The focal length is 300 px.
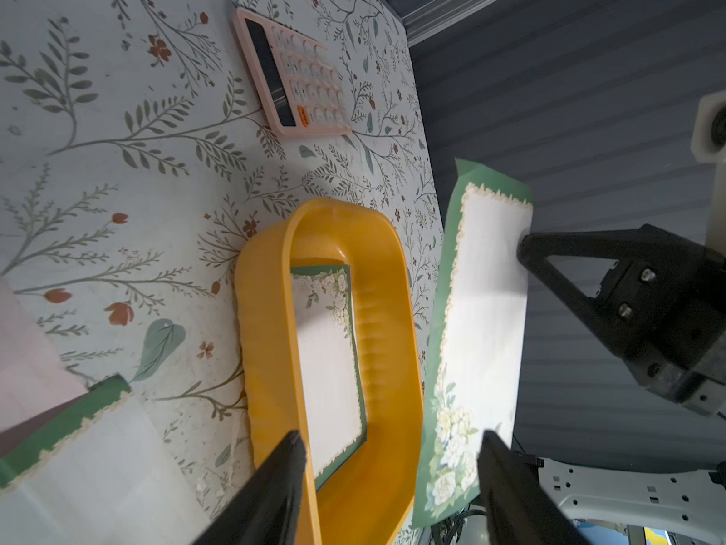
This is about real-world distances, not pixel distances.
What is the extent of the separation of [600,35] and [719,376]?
24.68 inches

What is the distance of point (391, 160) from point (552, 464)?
476 millimetres

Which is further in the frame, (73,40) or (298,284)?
(298,284)

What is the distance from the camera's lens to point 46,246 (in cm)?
14.9

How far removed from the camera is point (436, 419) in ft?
0.47

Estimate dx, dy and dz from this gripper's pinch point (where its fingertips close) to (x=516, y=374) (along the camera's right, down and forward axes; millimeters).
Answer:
(88, 10, 90)

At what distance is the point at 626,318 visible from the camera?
16.0cm

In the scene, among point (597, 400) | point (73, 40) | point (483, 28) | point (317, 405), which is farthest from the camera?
point (597, 400)

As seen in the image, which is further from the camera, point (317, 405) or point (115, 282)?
point (317, 405)

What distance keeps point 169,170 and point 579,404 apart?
851 mm

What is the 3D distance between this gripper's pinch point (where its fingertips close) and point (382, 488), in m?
0.24

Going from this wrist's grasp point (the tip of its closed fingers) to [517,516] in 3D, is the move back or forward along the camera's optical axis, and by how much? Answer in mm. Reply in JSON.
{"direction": "back", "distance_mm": 30}

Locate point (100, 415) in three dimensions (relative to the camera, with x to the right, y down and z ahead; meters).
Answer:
(-0.122, 0.062, 0.154)

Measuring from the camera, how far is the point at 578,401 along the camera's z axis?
0.67 meters

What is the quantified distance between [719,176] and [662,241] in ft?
0.16

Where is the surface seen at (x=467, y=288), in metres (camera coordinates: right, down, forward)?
(0.051, 0.007, 0.144)

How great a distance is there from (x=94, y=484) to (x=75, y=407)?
3.3 cm

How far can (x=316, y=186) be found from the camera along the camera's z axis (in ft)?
1.01

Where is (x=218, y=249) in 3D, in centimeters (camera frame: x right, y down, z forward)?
(-9.7, -1.4, 21.6)

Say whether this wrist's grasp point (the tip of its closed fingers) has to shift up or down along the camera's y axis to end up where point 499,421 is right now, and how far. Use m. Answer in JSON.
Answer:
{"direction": "down", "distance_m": 0.034}

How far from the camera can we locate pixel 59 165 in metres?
0.15

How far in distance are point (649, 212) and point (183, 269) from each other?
72.6 centimetres

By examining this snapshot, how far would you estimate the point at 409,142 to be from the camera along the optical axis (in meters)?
0.54

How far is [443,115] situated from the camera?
663 mm

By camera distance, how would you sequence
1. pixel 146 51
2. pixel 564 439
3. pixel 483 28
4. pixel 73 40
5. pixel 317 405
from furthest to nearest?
pixel 564 439 > pixel 483 28 > pixel 317 405 > pixel 146 51 > pixel 73 40

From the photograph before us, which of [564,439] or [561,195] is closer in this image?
[561,195]

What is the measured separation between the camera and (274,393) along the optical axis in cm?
18.8
